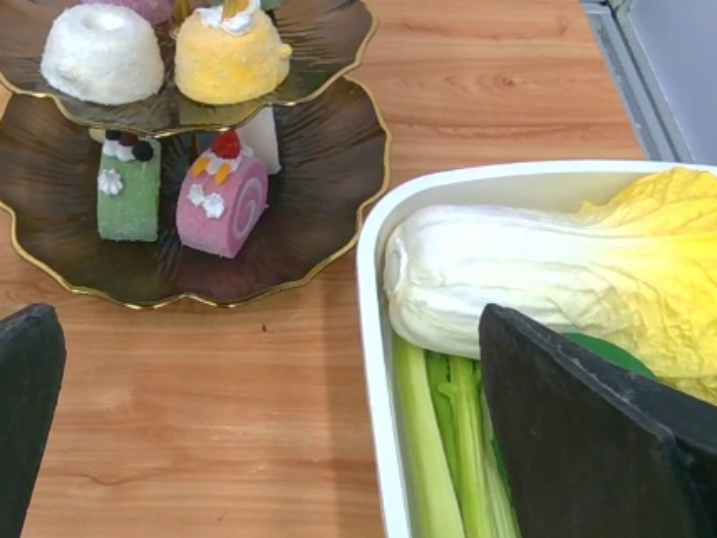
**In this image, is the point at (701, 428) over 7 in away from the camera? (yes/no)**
no

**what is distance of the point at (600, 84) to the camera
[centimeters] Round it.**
about 57 cm

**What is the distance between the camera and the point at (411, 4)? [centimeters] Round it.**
about 60 cm

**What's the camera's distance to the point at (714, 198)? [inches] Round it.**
about 15 in

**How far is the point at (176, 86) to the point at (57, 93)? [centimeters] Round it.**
about 6 cm

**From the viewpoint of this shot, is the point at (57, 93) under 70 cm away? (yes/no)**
yes

